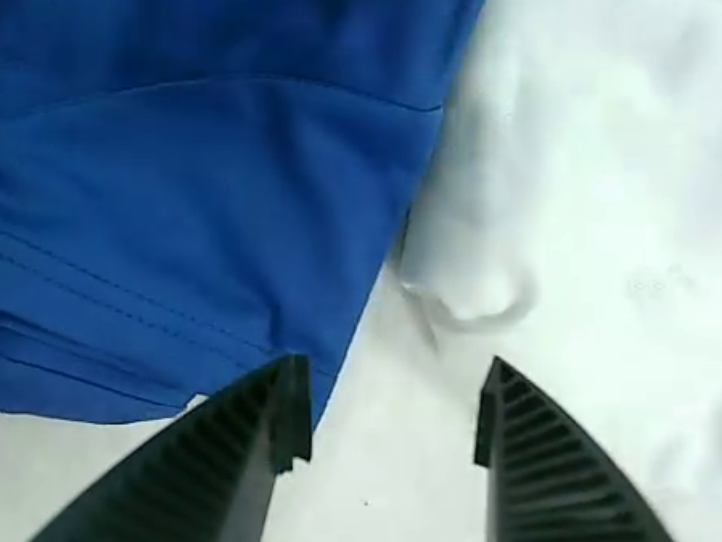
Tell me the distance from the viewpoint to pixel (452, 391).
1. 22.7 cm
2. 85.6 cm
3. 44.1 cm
1.

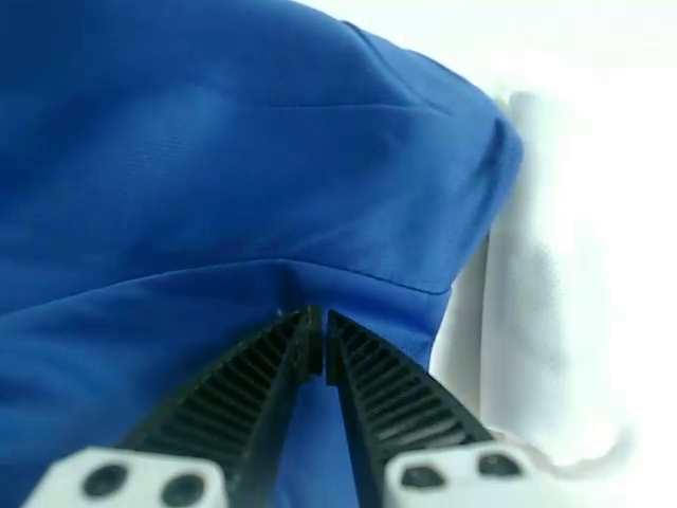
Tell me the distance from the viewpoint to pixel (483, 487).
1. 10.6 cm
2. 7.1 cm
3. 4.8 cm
2.

